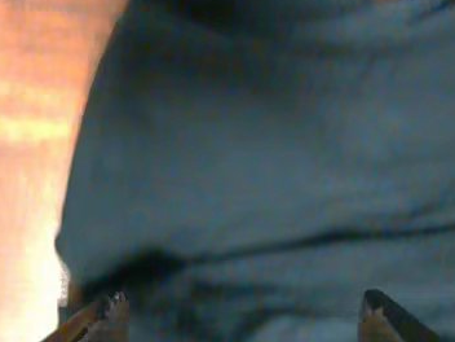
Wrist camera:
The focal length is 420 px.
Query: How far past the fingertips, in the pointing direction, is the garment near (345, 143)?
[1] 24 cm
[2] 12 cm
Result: 2
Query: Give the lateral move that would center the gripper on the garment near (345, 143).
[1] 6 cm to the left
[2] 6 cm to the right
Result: 2
